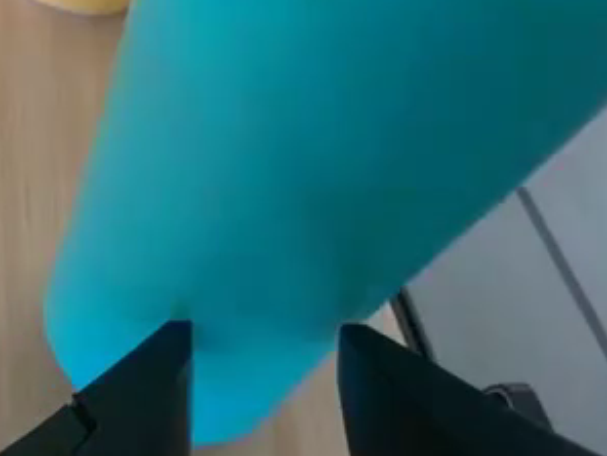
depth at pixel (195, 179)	9.8 cm
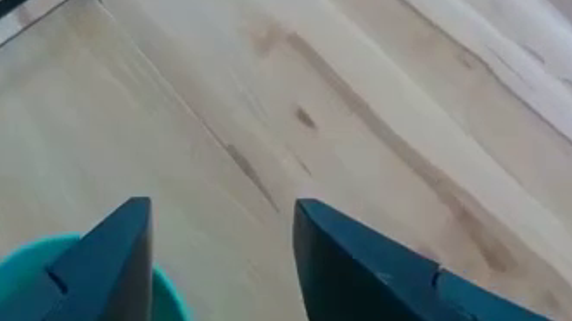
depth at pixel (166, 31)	50.1 cm
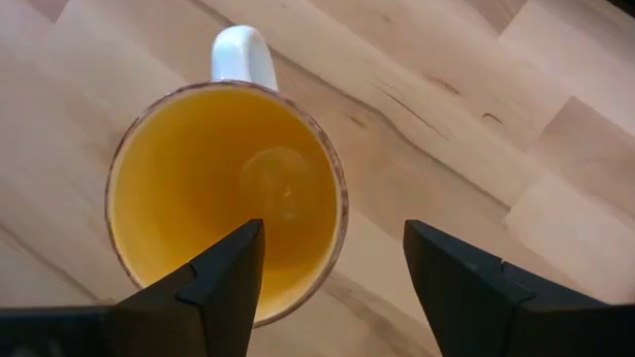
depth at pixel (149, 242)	12.3 cm
